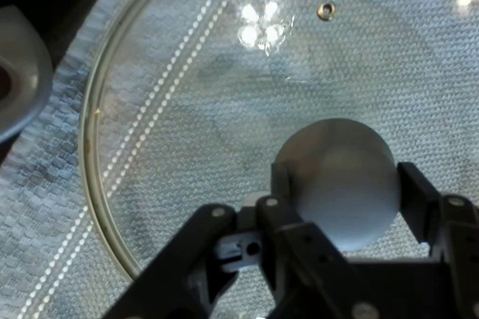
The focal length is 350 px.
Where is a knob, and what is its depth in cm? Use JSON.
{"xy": [338, 208], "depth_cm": 14.9}
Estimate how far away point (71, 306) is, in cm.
24.4
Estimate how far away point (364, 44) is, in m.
0.257
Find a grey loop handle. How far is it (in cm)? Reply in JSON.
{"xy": [20, 76], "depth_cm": 20.3}
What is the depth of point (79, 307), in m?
0.245
